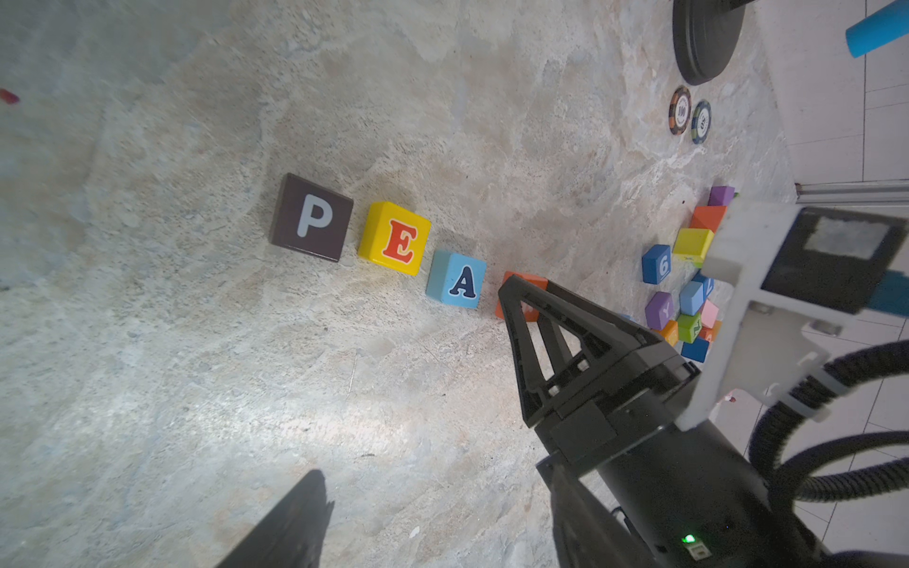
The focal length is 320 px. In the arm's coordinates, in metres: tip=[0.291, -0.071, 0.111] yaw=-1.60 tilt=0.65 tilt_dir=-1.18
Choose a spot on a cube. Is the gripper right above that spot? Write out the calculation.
Cube: pixel (456, 273)
Where the gripper would land: (339, 361)
Gap right in the picture ≈ 0.064 m
Gap up in the picture ≈ 0.043 m
Picture right, in the arm's axes = (cos(yaw), sin(yaw)) = (cos(-1.60), sin(-1.60)) = (-0.029, -1.000)
Picture up, in the arm's axes = (-sin(yaw), cos(yaw)) = (1.000, -0.029)
Move = gap right × picture right + gap up × picture up = 0.064 × (-0.029, -1.000) + 0.043 × (1.000, -0.029) = (0.041, -0.065) m
Goal = tip + move = (0.291, -0.071) + (0.041, -0.065) = (0.332, -0.136) m
Length of the move = √(0.041² + (-0.065)²) = 0.077 m
Lined up (within 0.02 m)? 0.077 ≥ 0.02, so no
